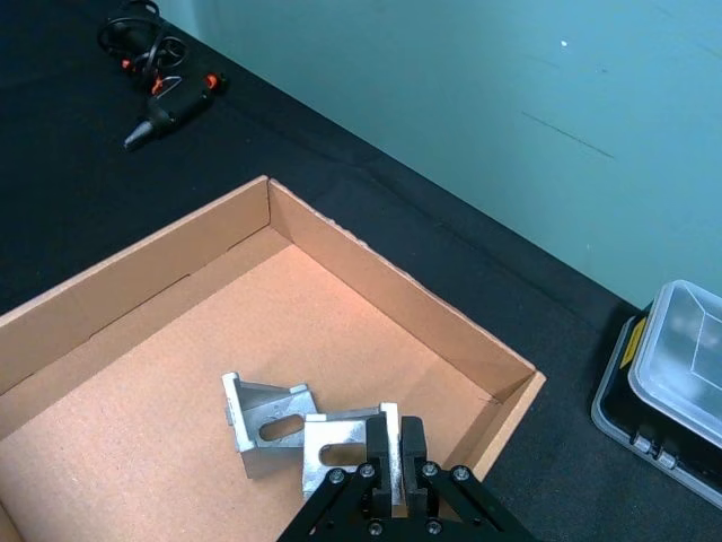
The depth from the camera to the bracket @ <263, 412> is 21.1 centimeters.
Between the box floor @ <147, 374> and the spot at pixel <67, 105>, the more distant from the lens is the spot at pixel <67, 105>.
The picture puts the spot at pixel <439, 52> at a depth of 58.9 centimeters.
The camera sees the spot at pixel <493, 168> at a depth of 62.9 centimeters.
